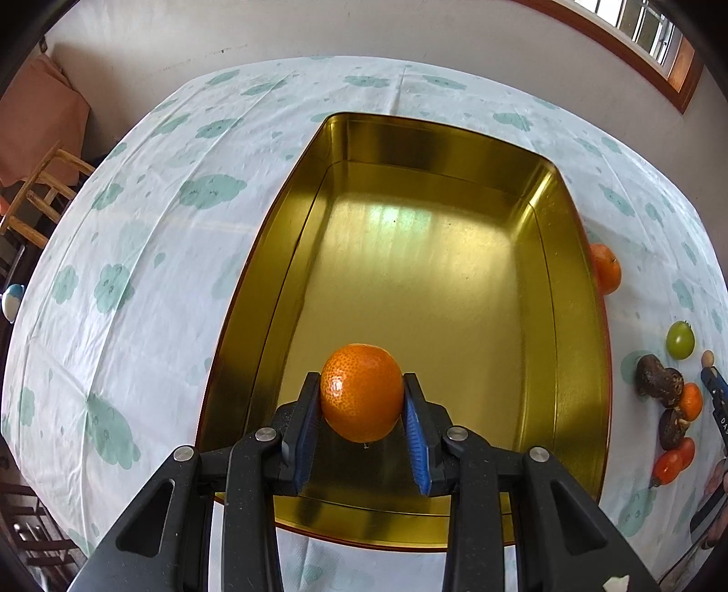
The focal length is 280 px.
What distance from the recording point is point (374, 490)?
119 mm

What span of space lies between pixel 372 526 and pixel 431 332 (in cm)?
11.0

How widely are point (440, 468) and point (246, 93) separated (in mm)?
463

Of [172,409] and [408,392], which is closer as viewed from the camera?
[408,392]

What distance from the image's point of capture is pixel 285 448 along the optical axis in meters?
0.07

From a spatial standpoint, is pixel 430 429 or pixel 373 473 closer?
pixel 430 429

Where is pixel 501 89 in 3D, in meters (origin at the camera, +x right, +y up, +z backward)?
(0.235, 0.372, -0.319)

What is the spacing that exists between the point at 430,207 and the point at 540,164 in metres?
0.10

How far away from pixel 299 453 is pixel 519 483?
66 mm

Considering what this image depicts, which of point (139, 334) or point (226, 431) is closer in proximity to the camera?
point (226, 431)

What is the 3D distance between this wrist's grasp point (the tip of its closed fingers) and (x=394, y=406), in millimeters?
29

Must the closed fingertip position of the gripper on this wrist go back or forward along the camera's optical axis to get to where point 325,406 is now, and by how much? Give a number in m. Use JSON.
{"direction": "back", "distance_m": 0.024}

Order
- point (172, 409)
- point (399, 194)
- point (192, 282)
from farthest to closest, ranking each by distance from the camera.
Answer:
point (399, 194) → point (192, 282) → point (172, 409)

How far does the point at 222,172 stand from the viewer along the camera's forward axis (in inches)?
8.28

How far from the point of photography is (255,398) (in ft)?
0.44

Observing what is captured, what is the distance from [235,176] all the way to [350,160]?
100 mm

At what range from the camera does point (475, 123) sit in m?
0.25

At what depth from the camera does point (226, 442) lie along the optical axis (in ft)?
0.34

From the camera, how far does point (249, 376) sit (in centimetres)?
12.8

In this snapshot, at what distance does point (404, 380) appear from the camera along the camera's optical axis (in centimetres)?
11.4

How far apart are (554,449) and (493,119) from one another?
1.160ft

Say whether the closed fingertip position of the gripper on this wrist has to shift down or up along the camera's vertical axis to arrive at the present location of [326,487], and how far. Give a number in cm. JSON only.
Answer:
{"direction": "down", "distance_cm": 5.3}

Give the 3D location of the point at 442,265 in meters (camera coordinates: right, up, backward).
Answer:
(0.051, 0.028, -0.170)

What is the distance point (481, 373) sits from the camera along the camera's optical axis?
0.14 meters

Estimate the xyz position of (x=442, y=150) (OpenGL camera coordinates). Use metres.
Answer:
(0.060, 0.119, -0.180)

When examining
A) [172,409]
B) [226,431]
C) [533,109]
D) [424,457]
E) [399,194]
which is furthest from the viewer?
[533,109]

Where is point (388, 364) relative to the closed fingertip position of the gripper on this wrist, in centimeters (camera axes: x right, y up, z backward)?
(1.1, 1.3, 2.1)
